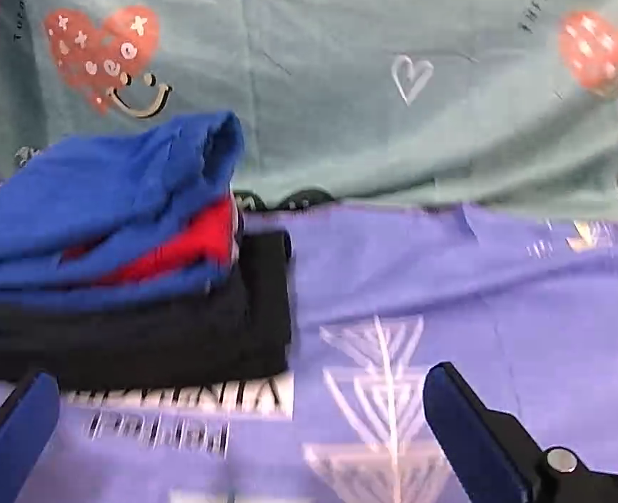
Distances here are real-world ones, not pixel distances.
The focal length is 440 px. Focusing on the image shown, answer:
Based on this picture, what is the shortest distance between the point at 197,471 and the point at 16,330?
0.554 ft

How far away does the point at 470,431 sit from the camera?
0.09m

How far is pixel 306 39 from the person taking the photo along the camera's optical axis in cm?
41.6

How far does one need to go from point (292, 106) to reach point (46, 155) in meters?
0.26

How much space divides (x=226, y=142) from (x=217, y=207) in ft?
0.18

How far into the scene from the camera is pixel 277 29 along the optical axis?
1.344 ft

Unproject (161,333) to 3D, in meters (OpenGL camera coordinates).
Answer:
(-0.102, -0.058, -0.293)

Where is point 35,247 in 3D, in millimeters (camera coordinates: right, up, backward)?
(-182, 2, -255)

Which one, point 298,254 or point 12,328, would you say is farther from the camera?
point 298,254

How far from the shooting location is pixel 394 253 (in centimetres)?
43.0

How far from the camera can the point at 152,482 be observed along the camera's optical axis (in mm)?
254

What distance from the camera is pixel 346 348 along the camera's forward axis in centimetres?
35.1

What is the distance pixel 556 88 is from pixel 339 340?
1.223 ft

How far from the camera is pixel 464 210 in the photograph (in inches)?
18.47

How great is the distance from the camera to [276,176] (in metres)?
0.50

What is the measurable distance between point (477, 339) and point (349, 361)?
118 mm

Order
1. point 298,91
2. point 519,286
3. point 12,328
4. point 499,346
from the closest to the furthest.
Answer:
point 12,328, point 499,346, point 519,286, point 298,91

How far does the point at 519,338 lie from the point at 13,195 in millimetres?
446

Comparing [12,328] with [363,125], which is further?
[363,125]

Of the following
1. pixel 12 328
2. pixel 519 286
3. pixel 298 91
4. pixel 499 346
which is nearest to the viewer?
pixel 12 328

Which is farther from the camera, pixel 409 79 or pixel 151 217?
pixel 409 79

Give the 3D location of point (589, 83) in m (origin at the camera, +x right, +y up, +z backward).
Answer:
(0.338, 0.191, -0.414)

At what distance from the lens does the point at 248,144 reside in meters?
0.48
